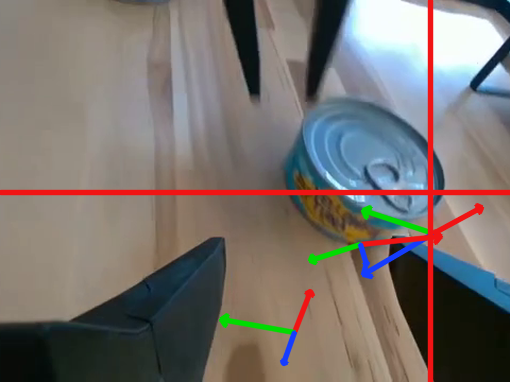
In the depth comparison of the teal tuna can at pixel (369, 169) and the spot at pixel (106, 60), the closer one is the teal tuna can at pixel (369, 169).
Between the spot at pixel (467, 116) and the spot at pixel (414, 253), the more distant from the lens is the spot at pixel (467, 116).
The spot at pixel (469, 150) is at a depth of 266mm.
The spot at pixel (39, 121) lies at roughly 181mm from the camera.
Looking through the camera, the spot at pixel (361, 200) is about 160mm away.
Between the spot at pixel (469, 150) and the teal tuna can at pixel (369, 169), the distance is 150mm.
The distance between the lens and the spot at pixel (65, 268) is 143mm.
